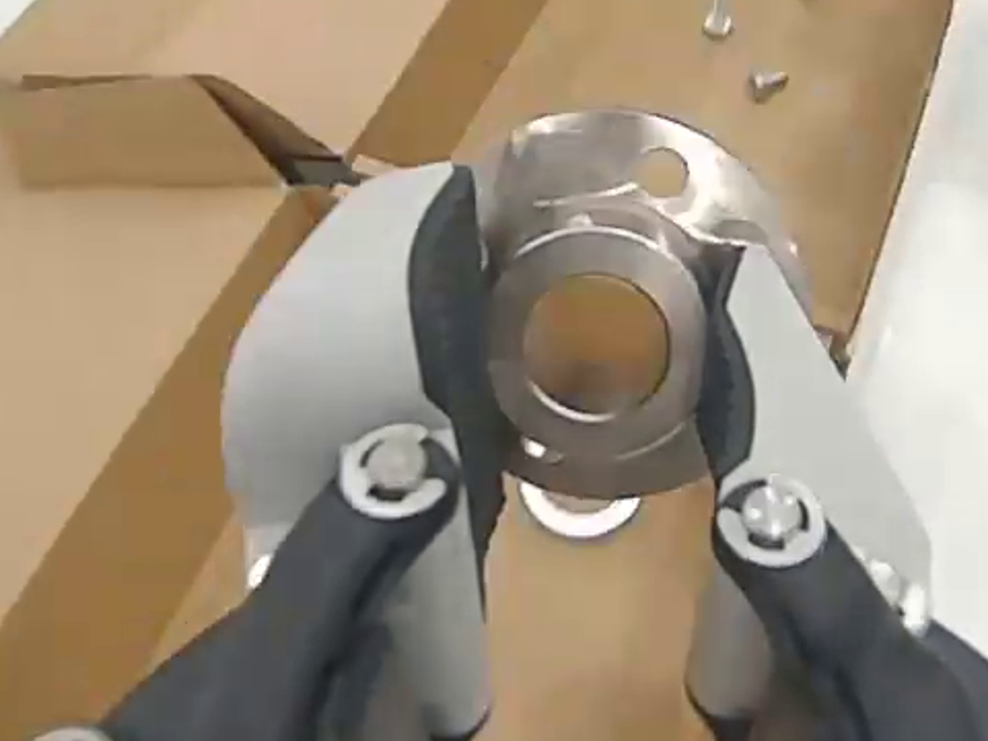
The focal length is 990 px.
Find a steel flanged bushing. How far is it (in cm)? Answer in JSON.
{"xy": [610, 219], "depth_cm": 12.4}
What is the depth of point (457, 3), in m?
0.455
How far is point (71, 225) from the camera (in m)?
0.460
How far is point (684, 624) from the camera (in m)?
0.363
